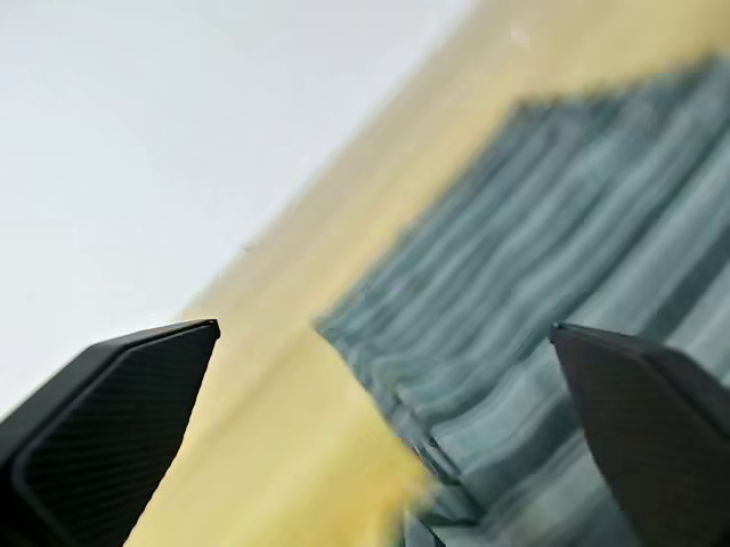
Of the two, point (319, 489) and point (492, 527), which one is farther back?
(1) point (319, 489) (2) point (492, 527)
1
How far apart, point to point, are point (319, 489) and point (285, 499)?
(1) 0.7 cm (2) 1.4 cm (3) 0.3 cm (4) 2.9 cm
4
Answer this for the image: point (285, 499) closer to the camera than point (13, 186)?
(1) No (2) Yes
2
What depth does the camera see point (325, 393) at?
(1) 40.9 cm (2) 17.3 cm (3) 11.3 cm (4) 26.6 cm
4
